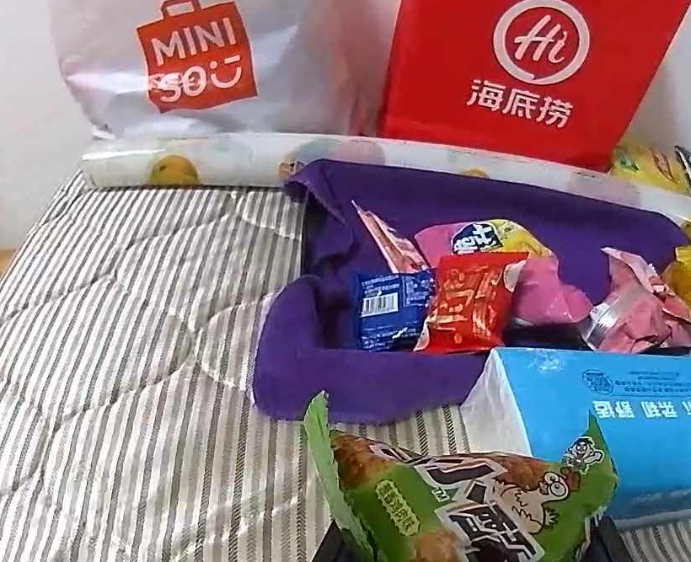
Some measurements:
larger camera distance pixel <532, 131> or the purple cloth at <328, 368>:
Pixel <532, 131>.
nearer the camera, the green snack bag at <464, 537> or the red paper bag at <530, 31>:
The green snack bag.
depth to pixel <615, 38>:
38 cm.
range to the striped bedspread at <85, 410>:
26 cm.
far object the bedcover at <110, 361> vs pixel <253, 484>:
The bedcover at <110, 361>.
